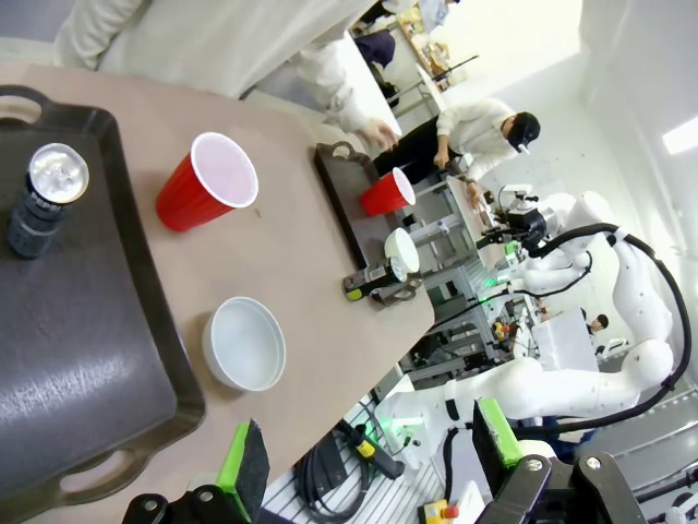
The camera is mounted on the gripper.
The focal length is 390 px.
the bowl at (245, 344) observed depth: 47.2 cm
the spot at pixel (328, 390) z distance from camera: 60.5 cm
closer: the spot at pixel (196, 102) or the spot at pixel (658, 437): the spot at pixel (196, 102)
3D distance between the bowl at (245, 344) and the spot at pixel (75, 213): 25.4 cm
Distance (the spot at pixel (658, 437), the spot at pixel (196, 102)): 359.8 cm
